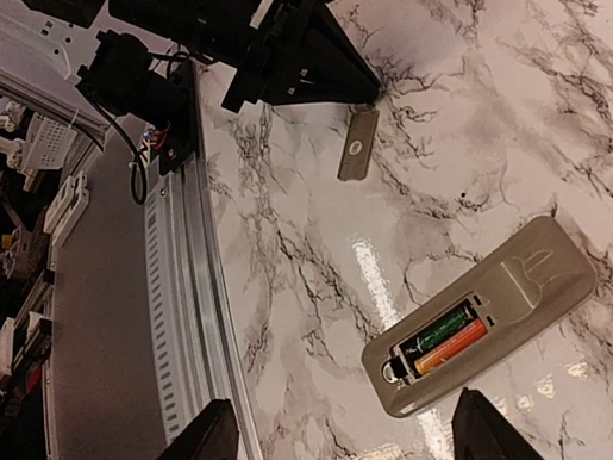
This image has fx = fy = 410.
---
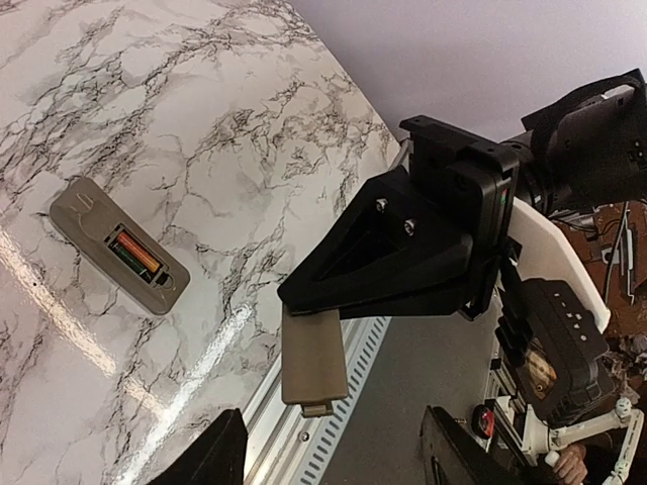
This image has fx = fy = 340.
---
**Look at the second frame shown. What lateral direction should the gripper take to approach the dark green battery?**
Left

